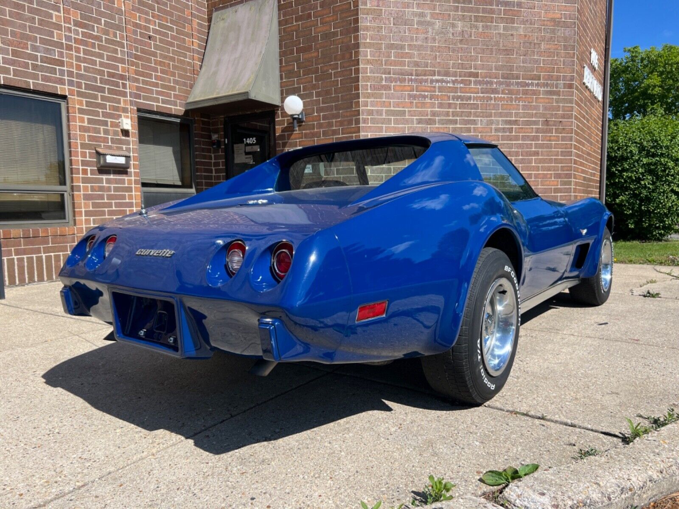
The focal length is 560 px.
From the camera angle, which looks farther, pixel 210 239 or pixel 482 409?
pixel 482 409

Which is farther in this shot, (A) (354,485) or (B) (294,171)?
(B) (294,171)

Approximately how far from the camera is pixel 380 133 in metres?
8.21

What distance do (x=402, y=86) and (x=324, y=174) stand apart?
5.28 meters

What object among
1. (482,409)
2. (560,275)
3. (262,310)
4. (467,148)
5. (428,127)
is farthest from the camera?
(428,127)

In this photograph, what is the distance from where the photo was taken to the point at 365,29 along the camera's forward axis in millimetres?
8008

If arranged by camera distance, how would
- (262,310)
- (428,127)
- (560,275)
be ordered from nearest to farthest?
(262,310)
(560,275)
(428,127)

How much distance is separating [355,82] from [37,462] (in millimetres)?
6862

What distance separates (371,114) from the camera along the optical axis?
812cm

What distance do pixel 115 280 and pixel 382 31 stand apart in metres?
6.70

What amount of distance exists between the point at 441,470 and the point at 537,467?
1.11 feet

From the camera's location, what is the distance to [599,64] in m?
11.1

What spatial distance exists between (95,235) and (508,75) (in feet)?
24.0

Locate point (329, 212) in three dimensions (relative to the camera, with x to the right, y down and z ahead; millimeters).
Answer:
(-40, -171, 2270)

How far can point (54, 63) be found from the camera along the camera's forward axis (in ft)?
22.4

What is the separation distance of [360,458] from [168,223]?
1358mm

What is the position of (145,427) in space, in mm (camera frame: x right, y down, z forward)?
(-879, 783, 2543)

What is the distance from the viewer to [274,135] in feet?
29.4

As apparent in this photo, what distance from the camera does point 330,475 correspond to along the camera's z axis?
2061 mm

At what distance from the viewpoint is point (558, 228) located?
12.5 feet

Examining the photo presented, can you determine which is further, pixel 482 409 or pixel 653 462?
pixel 482 409

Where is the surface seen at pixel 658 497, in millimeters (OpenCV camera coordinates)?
(1108, 845, 1950)

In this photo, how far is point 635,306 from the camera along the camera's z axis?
504cm
